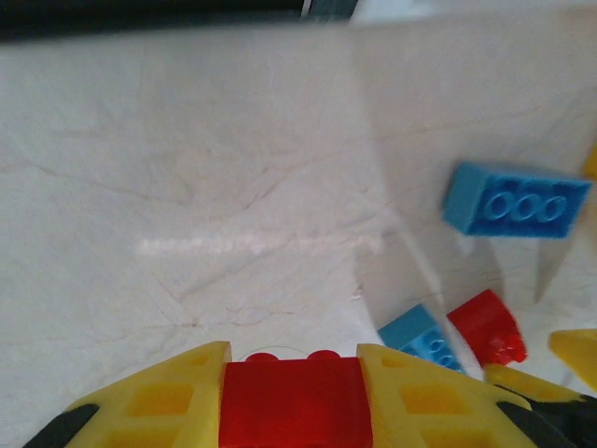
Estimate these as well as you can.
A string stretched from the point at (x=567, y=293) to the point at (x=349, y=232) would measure 17 cm.
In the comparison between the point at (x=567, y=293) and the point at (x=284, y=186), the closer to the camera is the point at (x=284, y=186).
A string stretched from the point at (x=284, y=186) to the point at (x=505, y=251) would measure 14 cm.
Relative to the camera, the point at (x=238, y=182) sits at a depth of 16 cm.
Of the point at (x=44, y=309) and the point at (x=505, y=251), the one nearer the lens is the point at (x=44, y=309).
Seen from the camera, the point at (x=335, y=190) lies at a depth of 17 cm.
